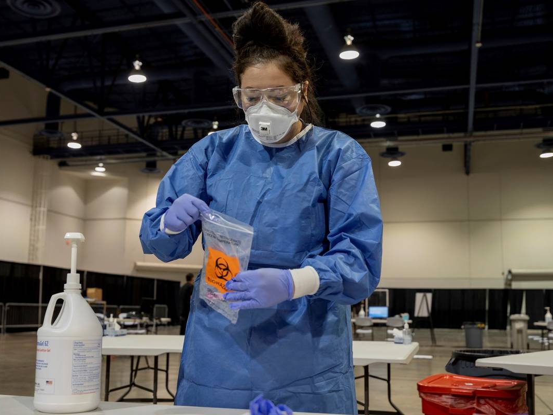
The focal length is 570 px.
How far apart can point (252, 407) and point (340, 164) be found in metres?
0.65

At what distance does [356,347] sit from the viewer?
418 centimetres

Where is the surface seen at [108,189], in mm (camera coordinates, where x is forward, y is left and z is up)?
(21716, 6476, 707)

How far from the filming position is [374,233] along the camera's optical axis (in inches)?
51.0

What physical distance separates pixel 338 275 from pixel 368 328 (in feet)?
57.2

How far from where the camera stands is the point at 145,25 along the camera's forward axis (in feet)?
34.1

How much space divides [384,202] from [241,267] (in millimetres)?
19965

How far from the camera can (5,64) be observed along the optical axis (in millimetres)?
11962

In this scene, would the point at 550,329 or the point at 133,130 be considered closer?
the point at 550,329

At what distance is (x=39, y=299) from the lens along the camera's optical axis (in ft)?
53.4

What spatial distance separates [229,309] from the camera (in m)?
1.29

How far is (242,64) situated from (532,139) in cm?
1965

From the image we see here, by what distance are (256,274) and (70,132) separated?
845 inches

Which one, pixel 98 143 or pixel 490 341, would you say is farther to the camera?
pixel 98 143

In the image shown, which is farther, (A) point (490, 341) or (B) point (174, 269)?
(B) point (174, 269)

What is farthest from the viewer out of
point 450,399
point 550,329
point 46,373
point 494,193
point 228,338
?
point 494,193

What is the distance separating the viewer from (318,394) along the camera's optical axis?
1.29 m

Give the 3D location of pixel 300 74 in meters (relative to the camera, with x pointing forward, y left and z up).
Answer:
(1.51, -0.06, 0.35)

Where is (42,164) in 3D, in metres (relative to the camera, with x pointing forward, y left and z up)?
(19.22, 7.99, 1.46)

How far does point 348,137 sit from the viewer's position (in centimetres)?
148

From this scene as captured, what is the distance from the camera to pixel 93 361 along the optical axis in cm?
114

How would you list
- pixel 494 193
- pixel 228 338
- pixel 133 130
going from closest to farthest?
pixel 228 338 < pixel 133 130 < pixel 494 193

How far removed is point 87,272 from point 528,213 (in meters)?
14.8
